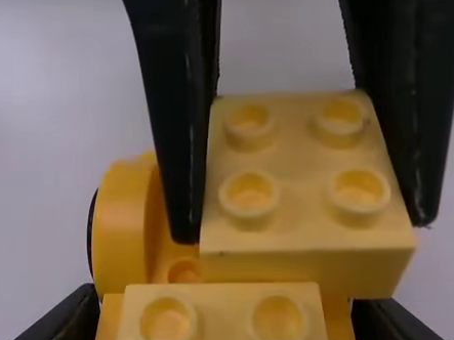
**Question:** L/R offset to the block near 307,164 from the tips? (in cm)
**Answer:** right: 1.4 cm

**Question:** vertical offset, wrist-cam image, gripper line to the block near 307,164
A: up: 4.1 cm B: down: 4.1 cm
**Answer:** A: up: 4.1 cm

